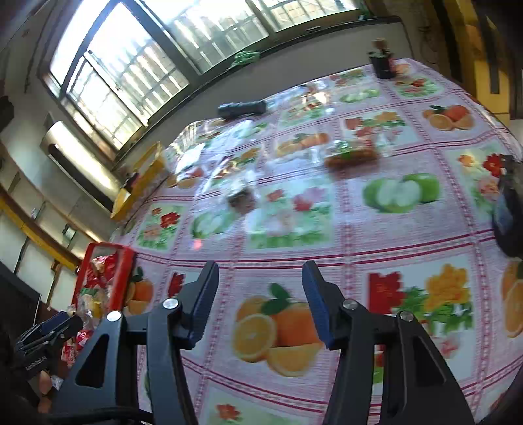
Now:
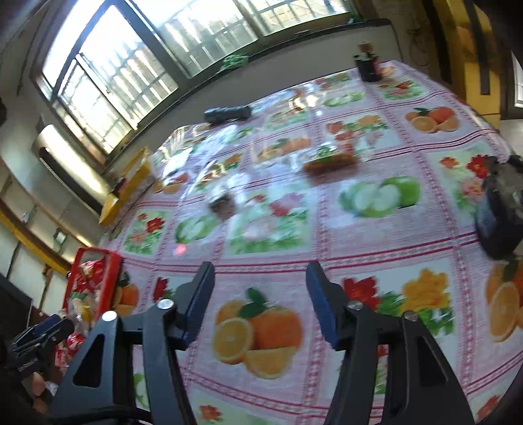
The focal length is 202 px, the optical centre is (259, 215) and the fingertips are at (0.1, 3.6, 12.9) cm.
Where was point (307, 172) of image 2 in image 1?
[329, 166]
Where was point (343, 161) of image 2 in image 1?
[364, 156]
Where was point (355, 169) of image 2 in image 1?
[375, 165]
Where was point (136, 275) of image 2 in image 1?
[150, 270]
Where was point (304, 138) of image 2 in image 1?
[323, 133]
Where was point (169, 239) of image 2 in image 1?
[185, 234]
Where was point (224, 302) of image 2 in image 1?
[245, 298]
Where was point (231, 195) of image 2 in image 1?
[250, 189]
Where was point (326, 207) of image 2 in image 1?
[348, 202]
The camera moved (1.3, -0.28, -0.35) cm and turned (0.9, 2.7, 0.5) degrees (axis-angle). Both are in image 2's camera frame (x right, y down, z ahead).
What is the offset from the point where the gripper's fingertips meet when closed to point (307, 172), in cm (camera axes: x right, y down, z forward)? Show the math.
Same point in image 1: (329, 166)
Lens distortion: too large to triangulate
Depth ≈ 23.2 cm
Right of the camera ≈ 5.8 cm
Down from the camera ≈ -5.2 cm
From the fingertips = (right, down, depth) - fingertips = (5.8, -5.2, 23.2) - (0.1, 3.6, 12.9) = (5.7, -8.8, 10.3) cm
If I closed now, would that point be between the fingertips? no
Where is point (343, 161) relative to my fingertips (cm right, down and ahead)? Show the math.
Same point in image 1: (364, 156)
Lens distortion: too large to triangulate
Depth ≈ 20.7 cm
Right of the camera ≈ 9.5 cm
Down from the camera ≈ -6.1 cm
From the fingertips = (right, down, depth) - fingertips = (9.5, -6.1, 20.7) - (0.1, 3.6, 12.9) = (9.4, -9.7, 7.8) cm
If I closed now, would that point be between the fingertips? no
